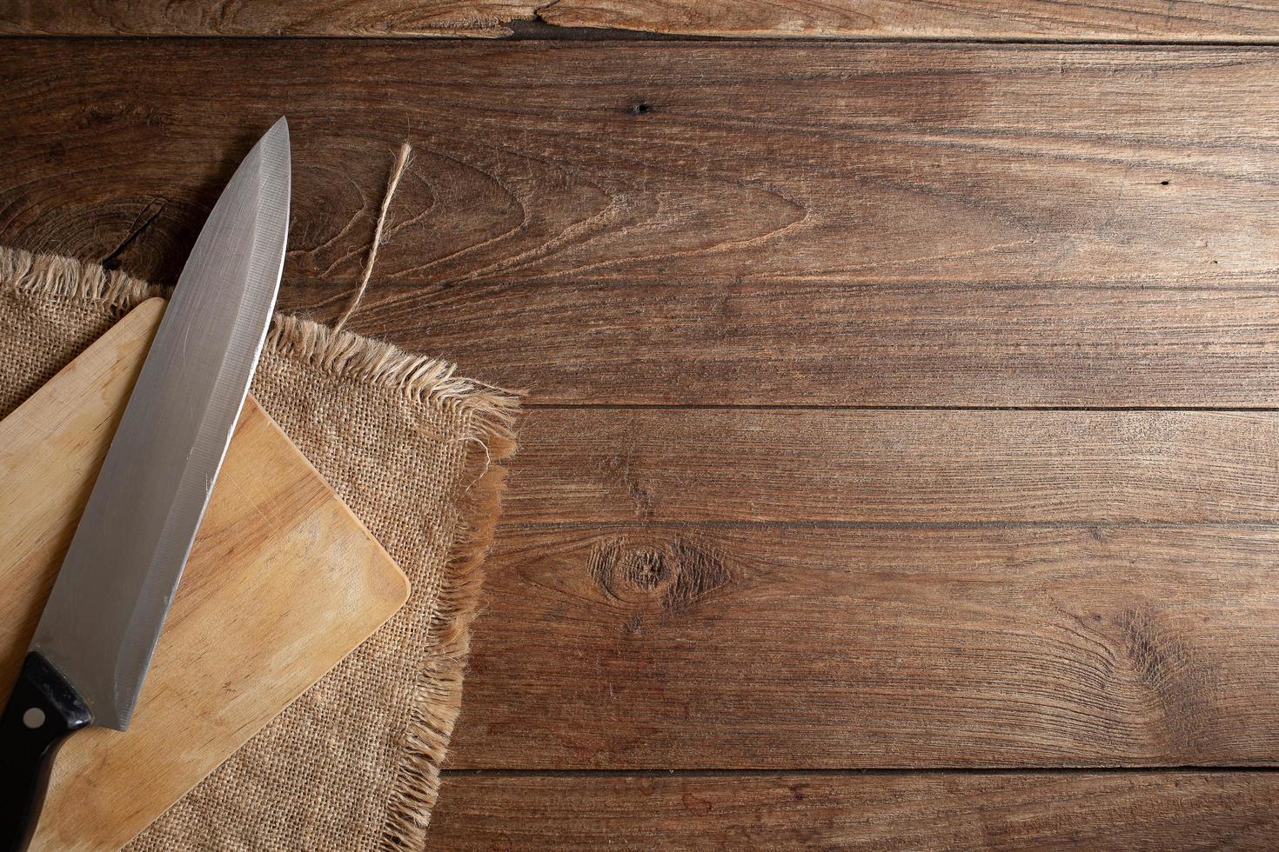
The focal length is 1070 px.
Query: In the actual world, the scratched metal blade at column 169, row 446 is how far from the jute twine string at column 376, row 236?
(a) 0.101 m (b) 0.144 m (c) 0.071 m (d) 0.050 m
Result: a
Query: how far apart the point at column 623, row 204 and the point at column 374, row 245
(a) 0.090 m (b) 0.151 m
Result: a
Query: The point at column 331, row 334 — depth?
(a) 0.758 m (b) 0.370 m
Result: b
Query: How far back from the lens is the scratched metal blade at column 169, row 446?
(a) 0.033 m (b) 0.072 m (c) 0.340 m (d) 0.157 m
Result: c
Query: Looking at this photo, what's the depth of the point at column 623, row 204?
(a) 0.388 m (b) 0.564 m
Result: a
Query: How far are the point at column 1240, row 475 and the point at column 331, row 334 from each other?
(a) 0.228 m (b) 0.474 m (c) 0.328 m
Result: c
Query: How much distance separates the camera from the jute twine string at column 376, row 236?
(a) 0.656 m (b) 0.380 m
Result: b
